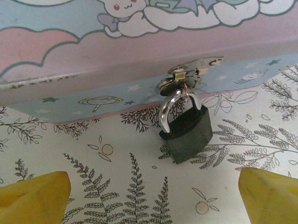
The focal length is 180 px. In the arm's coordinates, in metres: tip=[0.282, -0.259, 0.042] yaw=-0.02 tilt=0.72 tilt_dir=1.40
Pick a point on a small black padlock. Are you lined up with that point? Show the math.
Small black padlock: at (189, 132)
Where the gripper would land, going straight down: (149, 174)
Error right in the image ≈ 0.021 m
Error up in the image ≈ 0.023 m
Image right, in the arm's axes = (cos(yaw), sin(yaw)) = (cos(-0.02), sin(-0.02)) = (1.000, -0.020)
Image up, in the arm's axes = (-sin(yaw), cos(yaw)) = (0.020, 1.000)
Move = error right × image right + error up × image up = 0.021 × (1.000, -0.020) + 0.023 × (0.020, 1.000) = (0.021, 0.023) m
New position = tip + move = (0.282, -0.259) + (0.021, 0.023) = (0.303, -0.236) m
Distance to move = √(0.021² + 0.023²) = 0.031 m
Lined up (within 0.02 m)? 0.031 ≥ 0.02, so no
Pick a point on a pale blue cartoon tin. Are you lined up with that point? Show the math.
Pale blue cartoon tin: at (139, 46)
Where the gripper would land, going straight down: (149, 174)
Error right in the image ≈ -0.010 m
Error up in the image ≈ 0.045 m
Image right, in the arm's axes = (cos(yaw), sin(yaw)) = (cos(-0.02), sin(-0.02)) = (1.000, -0.020)
Image up, in the arm's axes = (-sin(yaw), cos(yaw)) = (0.020, 1.000)
Move = error right × image right + error up × image up = -0.010 × (1.000, -0.020) + 0.045 × (0.020, 1.000) = (-0.009, 0.045) m
New position = tip + move = (0.282, -0.259) + (-0.009, 0.045) = (0.273, -0.214) m
Distance to move = √((-0.009)² + 0.045²) = 0.046 m
Lined up (within 0.02 m)? 0.046 ≥ 0.02, so no
